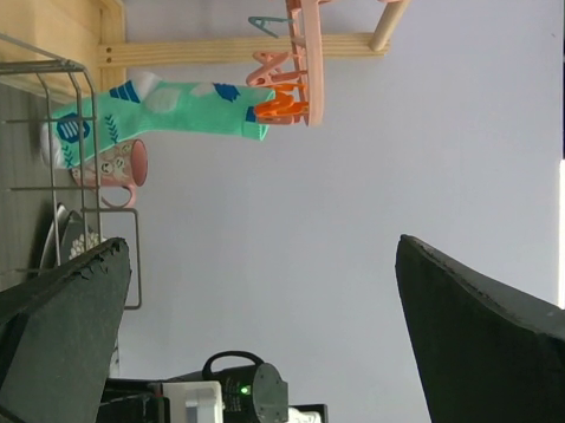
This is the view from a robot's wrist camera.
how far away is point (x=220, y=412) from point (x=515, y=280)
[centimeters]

Roughly 79.6 centimeters in a straight line.

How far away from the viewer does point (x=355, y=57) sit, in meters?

Maybe 0.890 meters.

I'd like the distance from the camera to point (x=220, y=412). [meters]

Maybe 0.344 meters.

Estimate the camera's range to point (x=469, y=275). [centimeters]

I'd say 10.8 centimeters.

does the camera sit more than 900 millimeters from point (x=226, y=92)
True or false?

false

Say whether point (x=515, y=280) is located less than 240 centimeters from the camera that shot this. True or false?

true

